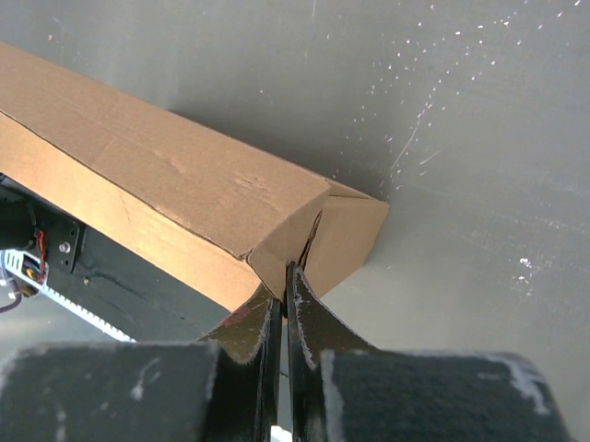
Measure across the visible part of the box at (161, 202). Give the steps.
Physical size ≈ 8.0 cm
Edge pixels: (140, 255), (195, 123)
Size in pixels = sqrt((195 - 140)^2 + (255 - 123)^2) = 143 px
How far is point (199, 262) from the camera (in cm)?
16.0
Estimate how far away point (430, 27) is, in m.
0.287
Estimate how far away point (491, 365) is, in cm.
3.2
